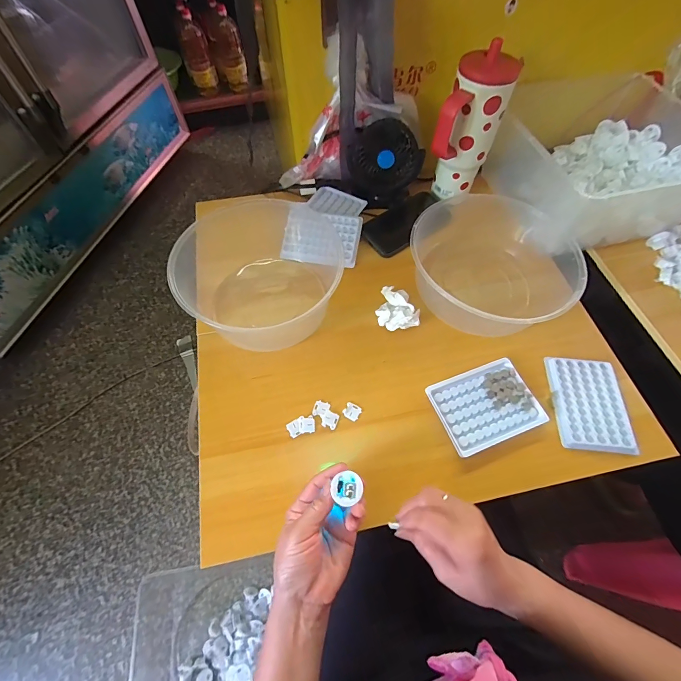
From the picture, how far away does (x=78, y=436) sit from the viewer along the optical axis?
1.027 meters

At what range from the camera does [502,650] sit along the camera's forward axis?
1.260 ft

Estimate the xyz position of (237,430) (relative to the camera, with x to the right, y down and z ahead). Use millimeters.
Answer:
(-132, 115, 447)

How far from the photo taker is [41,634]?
79.1 centimetres

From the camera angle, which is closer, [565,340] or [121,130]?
[565,340]

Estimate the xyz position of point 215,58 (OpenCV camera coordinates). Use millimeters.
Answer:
(-600, -1354, 1673)

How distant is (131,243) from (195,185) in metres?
0.414

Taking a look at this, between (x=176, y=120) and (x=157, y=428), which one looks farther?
(x=176, y=120)

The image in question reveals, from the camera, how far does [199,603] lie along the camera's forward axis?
815 mm

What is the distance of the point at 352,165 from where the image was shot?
0.605m

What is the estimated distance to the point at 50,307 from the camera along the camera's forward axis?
4.084 ft

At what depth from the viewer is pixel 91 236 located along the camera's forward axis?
4.179 feet

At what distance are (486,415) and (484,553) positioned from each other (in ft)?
0.604

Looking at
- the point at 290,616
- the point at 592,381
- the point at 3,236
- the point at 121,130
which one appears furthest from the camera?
the point at 121,130

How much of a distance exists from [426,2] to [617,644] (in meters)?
0.788

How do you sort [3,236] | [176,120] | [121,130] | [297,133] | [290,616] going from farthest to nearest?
[176,120]
[121,130]
[3,236]
[297,133]
[290,616]

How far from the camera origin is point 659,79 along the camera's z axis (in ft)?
2.083

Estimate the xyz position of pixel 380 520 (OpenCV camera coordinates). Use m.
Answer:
(0.045, 0.204, 0.393)

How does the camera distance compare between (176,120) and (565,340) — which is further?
(176,120)

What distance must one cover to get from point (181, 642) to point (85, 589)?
10.73 inches

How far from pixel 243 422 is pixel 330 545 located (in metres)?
0.182

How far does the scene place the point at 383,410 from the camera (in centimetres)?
46.4

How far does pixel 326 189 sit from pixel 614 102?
1.898 ft
